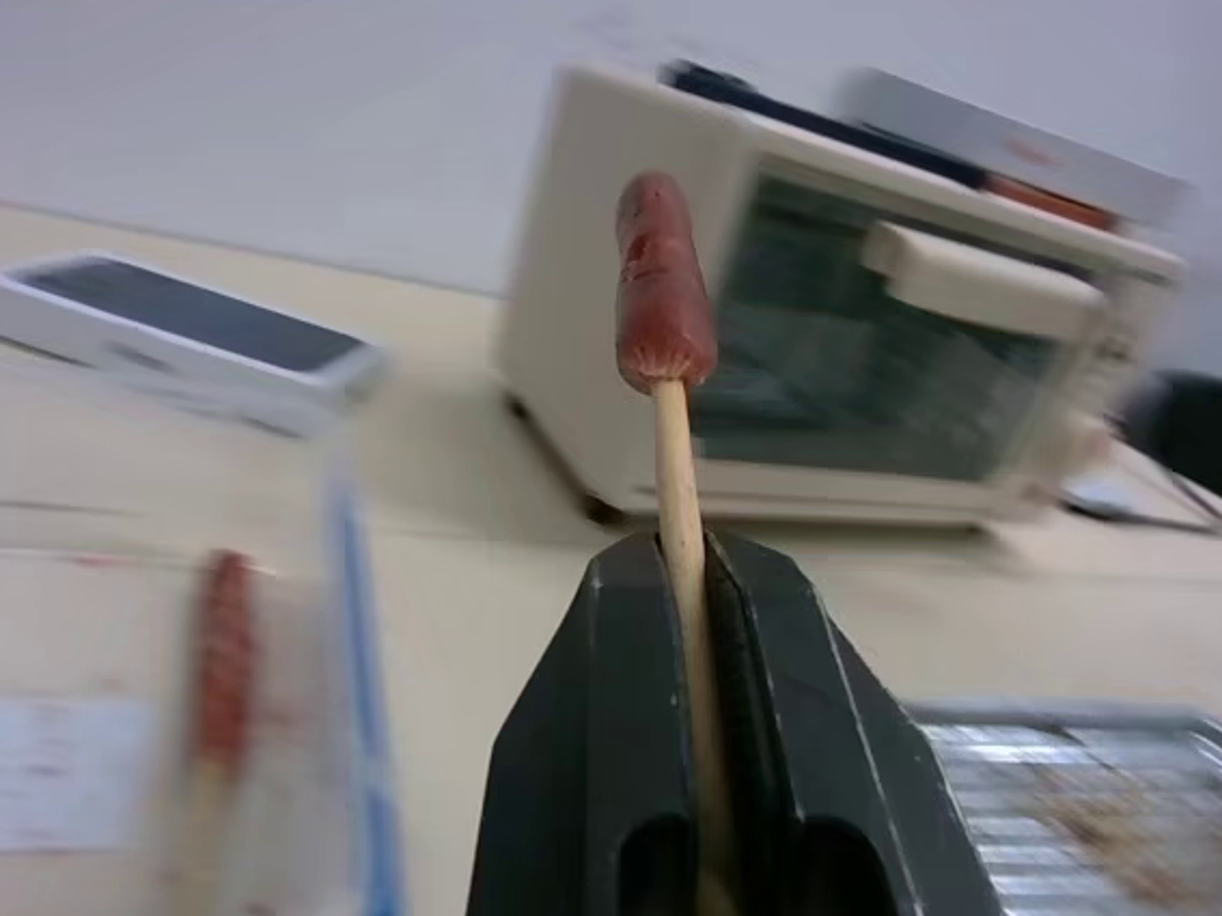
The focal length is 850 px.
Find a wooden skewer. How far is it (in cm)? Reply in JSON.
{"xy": [677, 475], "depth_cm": 10.1}
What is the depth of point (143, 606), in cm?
26.8
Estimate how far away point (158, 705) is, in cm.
23.7
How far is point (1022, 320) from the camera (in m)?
0.387
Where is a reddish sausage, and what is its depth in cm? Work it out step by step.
Position in the image: (660, 285)
Edges: (619, 284), (703, 284)
Span in the image = 703 − 619 = 84 px
Actual span ≈ 1.3 cm
Depth = focal length × actual span ÷ span in the image = 850 × 1.3 ÷ 84 = 13.2 cm
